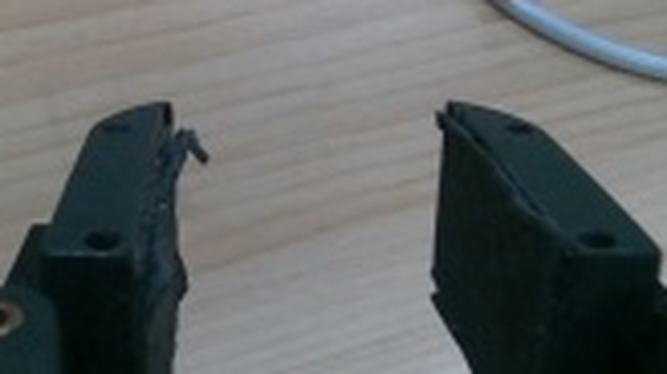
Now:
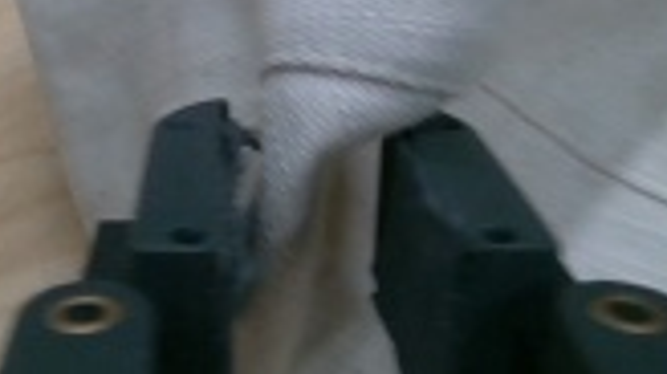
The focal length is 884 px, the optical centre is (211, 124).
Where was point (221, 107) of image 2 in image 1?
moved
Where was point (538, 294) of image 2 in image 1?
on the gripper
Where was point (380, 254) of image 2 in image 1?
on the gripper
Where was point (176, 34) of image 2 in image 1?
out of view
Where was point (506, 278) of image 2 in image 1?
on the gripper
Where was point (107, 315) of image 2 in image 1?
on the gripper
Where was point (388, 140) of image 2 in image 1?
on the gripper
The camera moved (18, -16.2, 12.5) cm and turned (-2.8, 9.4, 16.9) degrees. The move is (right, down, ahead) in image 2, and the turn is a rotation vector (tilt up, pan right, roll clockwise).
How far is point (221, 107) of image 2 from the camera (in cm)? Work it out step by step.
Match in image 1: it moved, so can't triangulate
Estimated depth ≈ 10.2 cm
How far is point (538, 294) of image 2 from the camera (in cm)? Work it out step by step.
Match in image 1: it moves with the camera, so can't triangulate
Estimated depth ≈ 7.5 cm
